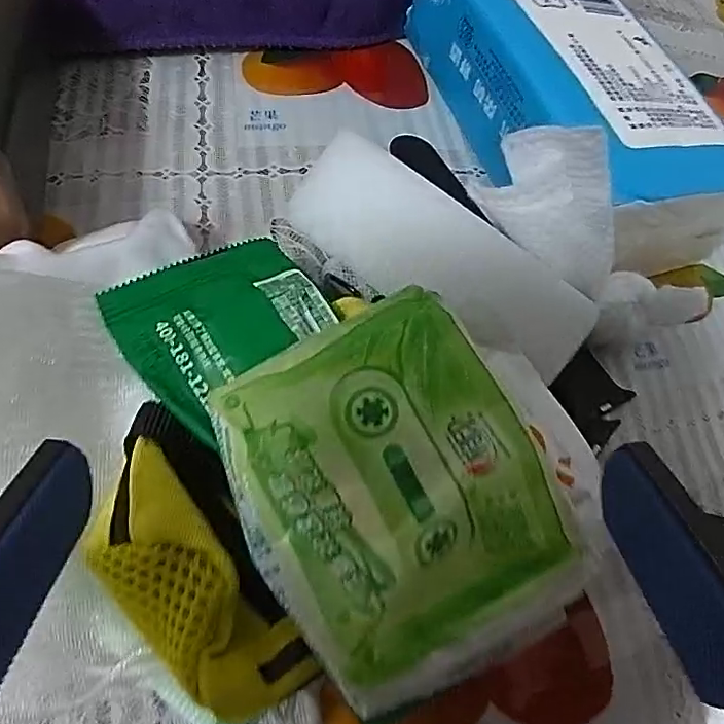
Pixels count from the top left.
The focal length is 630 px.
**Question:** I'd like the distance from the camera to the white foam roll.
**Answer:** ~15.2cm.

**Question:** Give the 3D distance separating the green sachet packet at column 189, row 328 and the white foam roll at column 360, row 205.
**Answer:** ~5.2cm.

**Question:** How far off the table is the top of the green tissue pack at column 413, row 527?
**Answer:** ~6.5cm.

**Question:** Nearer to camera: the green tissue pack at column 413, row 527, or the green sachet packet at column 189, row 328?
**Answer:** The green tissue pack.

